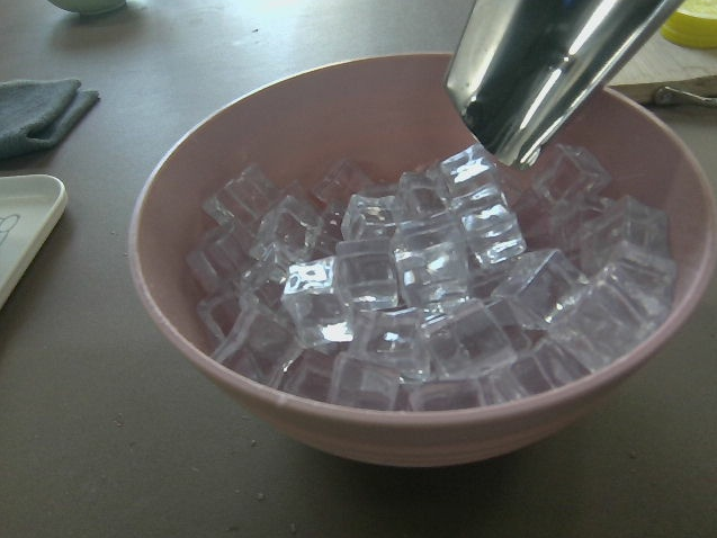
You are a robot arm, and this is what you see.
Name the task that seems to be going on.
Scooping clear cubes
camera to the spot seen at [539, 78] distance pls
19.5cm
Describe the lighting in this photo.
The lighting is rather dim, with light from the top of the view glinting off shiny surfaces.
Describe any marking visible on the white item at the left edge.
It has a dark line drawing on its surface, only partly in view.
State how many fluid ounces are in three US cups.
Three US cups equal 24 US fluid ounces.
